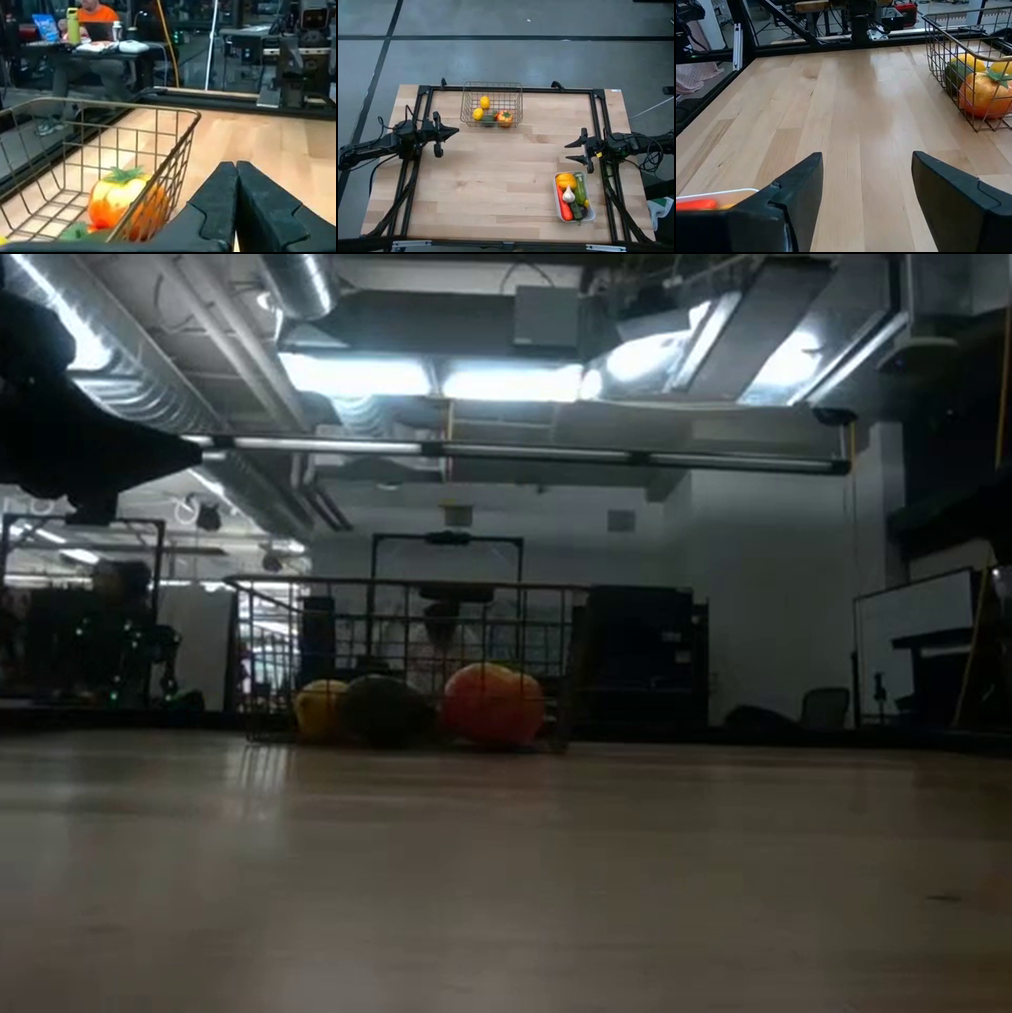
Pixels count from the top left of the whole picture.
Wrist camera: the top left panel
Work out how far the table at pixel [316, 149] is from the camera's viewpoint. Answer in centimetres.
Approximately 56.1 cm
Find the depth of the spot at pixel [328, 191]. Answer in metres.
Approximately 0.434 m
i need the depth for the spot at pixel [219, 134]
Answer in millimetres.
Approximately 637 mm
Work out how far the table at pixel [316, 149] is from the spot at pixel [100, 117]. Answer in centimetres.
Approximately 41.6 cm
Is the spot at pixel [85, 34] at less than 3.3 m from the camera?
Yes
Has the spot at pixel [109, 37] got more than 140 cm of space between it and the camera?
Yes
